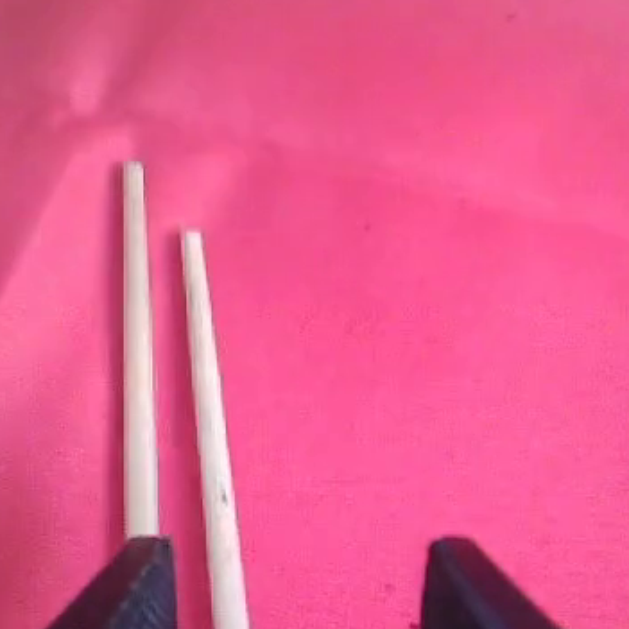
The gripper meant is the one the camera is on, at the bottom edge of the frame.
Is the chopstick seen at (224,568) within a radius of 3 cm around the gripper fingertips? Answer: No.
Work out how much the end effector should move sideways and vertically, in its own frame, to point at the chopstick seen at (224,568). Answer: Left: 1.5 cm and down: 2.6 cm.
